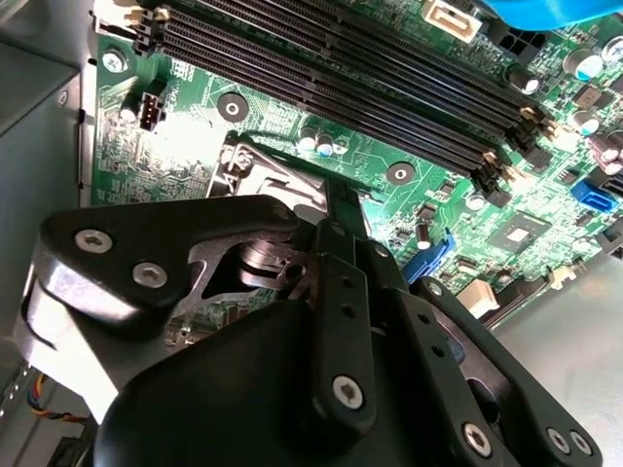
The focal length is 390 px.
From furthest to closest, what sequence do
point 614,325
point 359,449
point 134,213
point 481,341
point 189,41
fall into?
point 614,325
point 189,41
point 481,341
point 134,213
point 359,449

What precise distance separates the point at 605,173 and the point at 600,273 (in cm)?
7.5

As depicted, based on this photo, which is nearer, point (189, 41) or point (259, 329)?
point (259, 329)

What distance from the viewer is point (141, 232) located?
0.265ft

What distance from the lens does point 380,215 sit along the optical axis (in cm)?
18.3

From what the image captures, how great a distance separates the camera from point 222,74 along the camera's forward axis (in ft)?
0.437

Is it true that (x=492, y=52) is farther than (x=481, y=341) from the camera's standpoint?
Yes

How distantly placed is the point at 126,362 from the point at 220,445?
0.024 metres

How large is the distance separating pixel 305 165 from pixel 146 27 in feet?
0.248

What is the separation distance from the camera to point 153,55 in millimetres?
134

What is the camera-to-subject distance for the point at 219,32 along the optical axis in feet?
0.407

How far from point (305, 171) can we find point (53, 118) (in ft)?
0.315

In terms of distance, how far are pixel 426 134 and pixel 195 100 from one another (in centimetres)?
9.0

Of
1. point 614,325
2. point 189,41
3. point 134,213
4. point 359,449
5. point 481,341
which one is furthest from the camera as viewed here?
point 614,325

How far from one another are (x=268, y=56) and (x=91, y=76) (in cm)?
7.2

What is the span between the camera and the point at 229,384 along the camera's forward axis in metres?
0.063

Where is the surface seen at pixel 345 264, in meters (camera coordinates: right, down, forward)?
(0.009, 0.009, 0.101)

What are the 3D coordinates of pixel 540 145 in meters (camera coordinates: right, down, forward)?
(0.083, -0.031, 0.137)

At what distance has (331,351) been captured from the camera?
7.1cm

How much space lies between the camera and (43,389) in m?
0.196

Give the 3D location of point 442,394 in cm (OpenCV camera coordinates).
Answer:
(2.5, 3.1, 7.2)

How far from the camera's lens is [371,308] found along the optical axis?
4.20 inches

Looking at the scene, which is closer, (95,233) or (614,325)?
(95,233)
